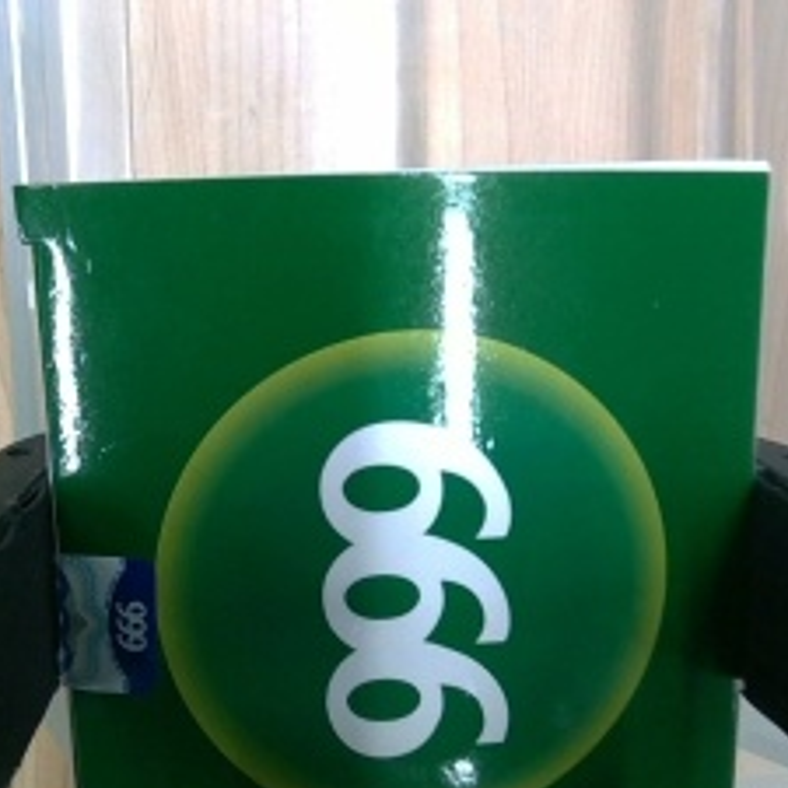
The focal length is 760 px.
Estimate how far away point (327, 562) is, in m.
0.079
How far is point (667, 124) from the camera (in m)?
0.223
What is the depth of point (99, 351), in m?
0.079
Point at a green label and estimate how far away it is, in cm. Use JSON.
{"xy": [411, 562], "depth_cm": 7.9}
